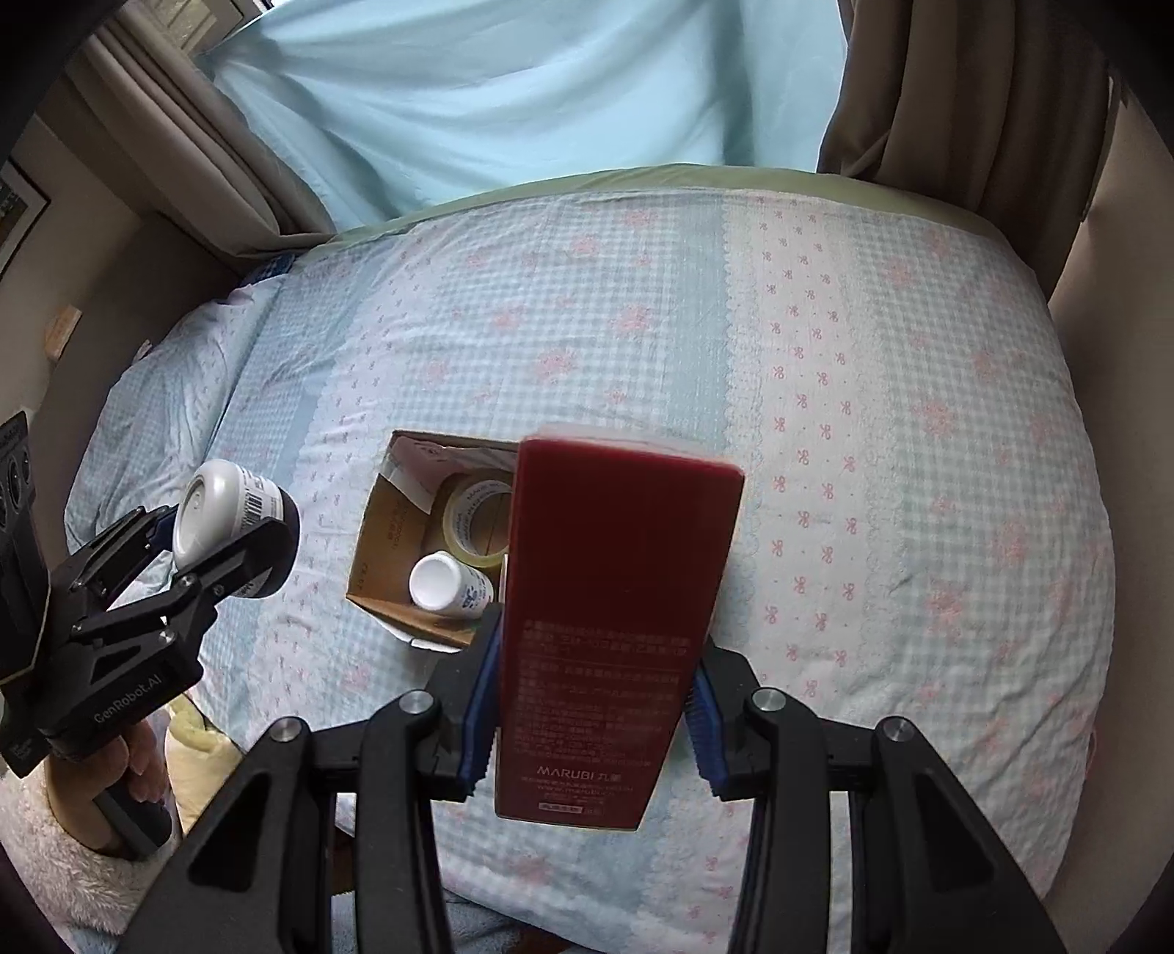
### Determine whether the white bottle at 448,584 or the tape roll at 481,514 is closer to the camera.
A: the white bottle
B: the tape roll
A

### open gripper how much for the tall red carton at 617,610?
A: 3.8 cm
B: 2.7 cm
A

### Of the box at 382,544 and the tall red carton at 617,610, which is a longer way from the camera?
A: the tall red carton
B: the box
B

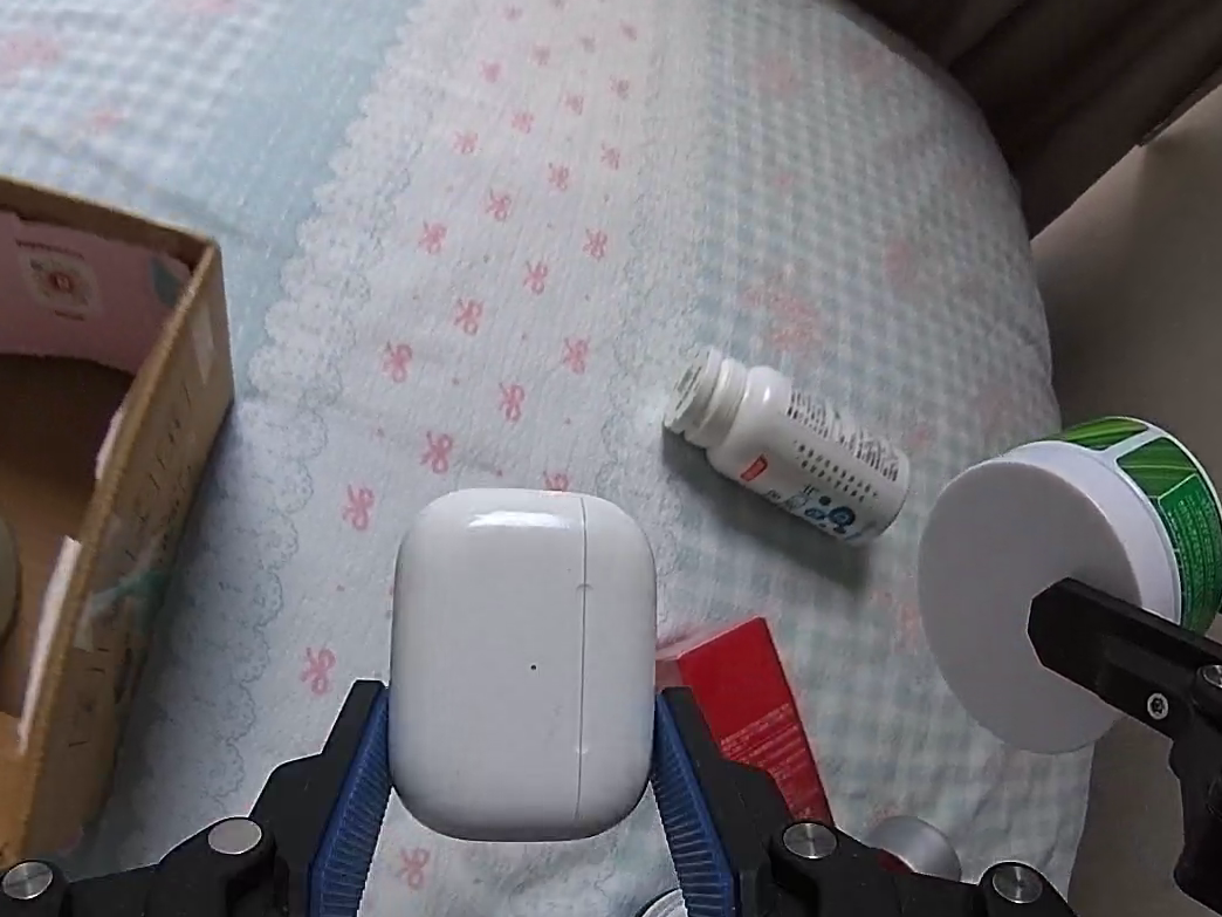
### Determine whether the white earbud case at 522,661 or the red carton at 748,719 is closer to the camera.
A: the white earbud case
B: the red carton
A

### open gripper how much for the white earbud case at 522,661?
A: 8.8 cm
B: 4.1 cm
B

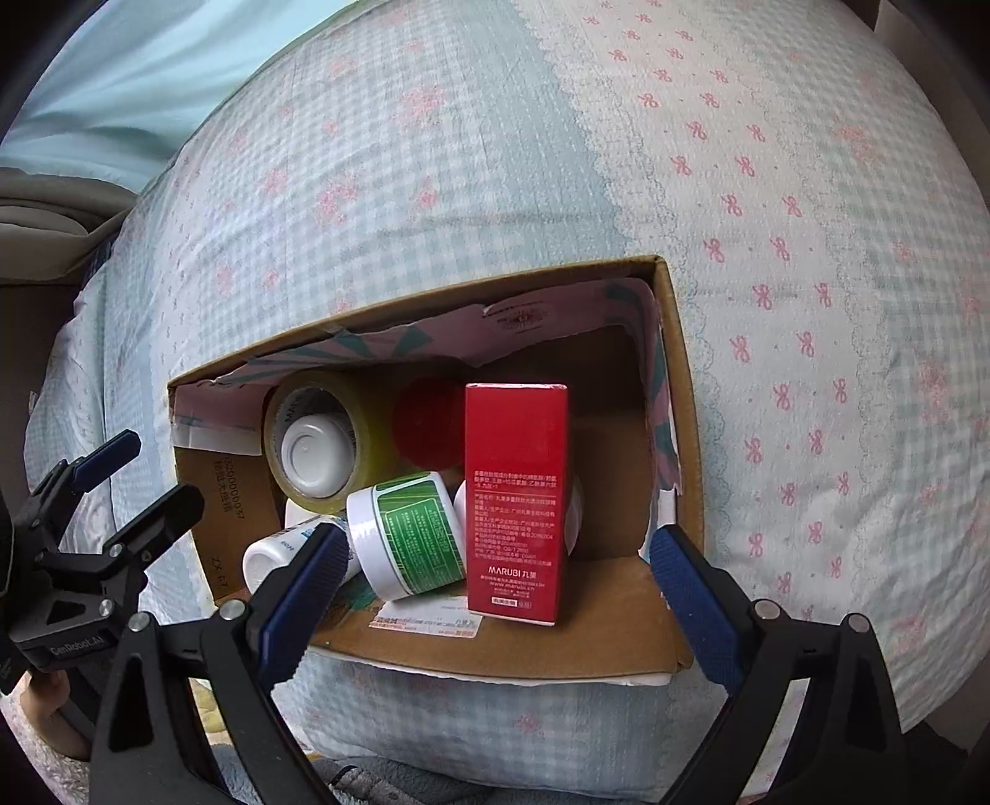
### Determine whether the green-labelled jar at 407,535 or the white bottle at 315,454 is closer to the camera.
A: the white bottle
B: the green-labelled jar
B

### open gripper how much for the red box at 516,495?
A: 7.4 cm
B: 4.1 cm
B

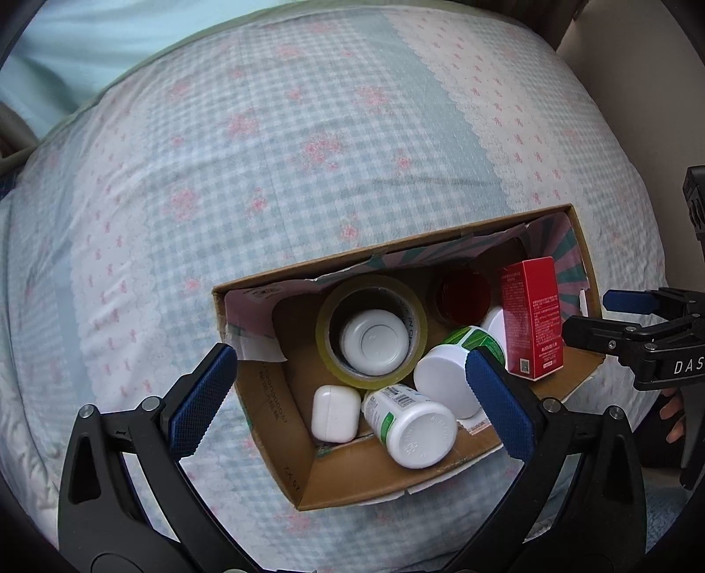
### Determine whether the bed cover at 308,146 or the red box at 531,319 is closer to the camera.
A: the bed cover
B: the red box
B

